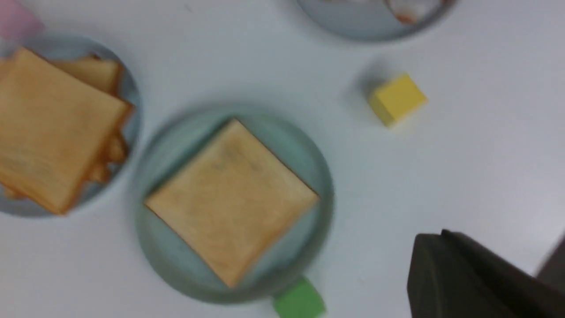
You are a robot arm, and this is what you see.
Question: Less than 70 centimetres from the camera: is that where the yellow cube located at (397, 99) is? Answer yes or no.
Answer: Yes.

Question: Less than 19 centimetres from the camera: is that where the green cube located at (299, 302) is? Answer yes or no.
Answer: No.

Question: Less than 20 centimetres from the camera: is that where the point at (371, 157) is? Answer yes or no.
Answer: No.

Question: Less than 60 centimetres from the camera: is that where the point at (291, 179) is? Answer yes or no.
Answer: Yes.

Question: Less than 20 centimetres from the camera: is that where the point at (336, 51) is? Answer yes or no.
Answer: No.

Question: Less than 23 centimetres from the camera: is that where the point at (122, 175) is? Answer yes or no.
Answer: No.

